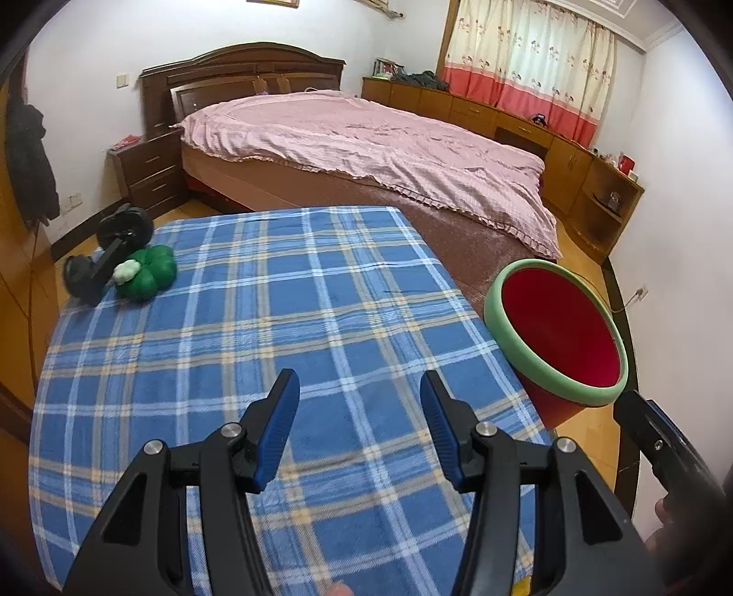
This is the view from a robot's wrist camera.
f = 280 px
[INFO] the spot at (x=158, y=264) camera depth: 28.0 centimeters
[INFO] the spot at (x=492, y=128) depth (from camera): 229.7 centimeters
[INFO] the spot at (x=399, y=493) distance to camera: 17.7 centimeters
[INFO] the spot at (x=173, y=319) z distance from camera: 26.0 centimeters
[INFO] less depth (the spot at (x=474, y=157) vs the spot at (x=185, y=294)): the spot at (x=185, y=294)
